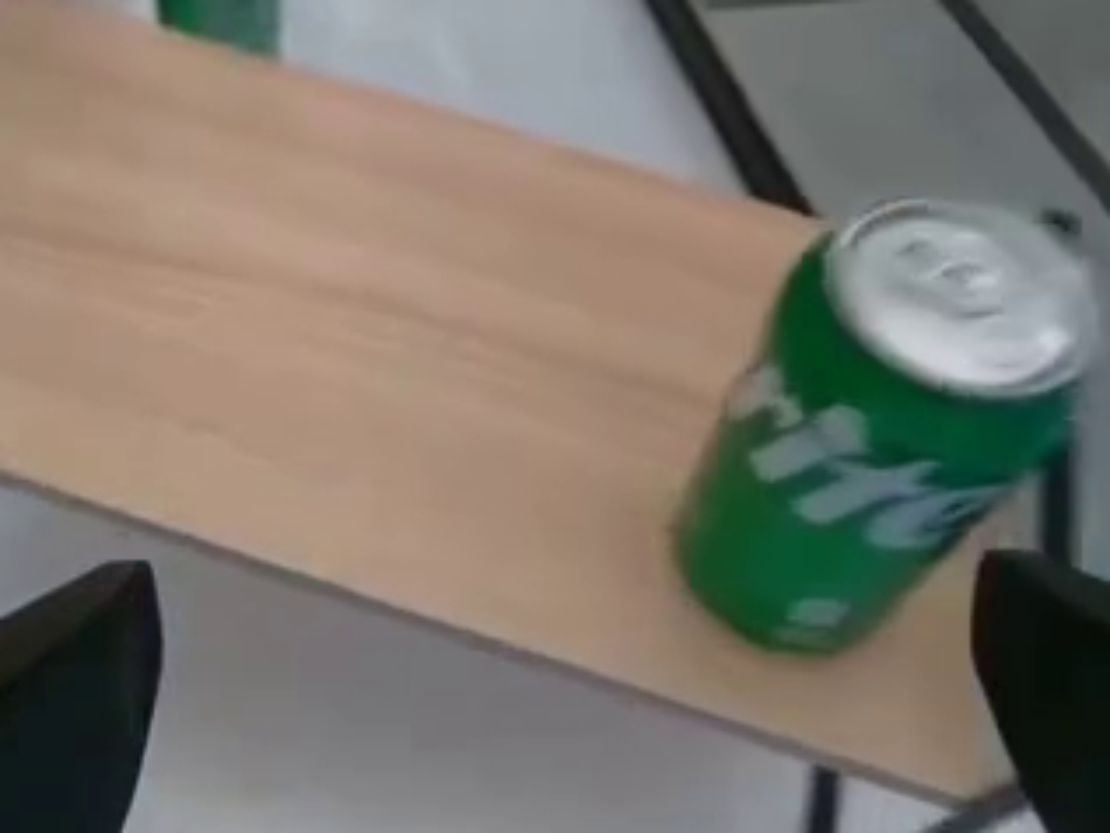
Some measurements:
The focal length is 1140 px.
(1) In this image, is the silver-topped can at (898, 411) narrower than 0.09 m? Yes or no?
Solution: yes
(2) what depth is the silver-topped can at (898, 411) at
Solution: 0.222 m
